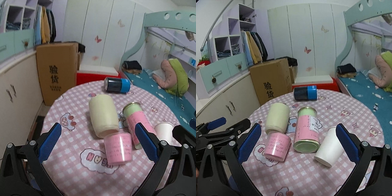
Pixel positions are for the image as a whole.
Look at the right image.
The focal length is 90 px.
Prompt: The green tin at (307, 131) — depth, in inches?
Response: approximately 8.6 in

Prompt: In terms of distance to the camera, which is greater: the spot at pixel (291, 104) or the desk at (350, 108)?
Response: the spot at pixel (291, 104)

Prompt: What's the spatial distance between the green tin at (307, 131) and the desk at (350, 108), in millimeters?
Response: approximately 248 mm

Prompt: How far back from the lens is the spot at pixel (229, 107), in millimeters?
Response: approximately 755 mm

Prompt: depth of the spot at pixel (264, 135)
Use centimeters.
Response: approximately 30.3 cm

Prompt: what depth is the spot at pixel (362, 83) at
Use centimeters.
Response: approximately 108.3 cm

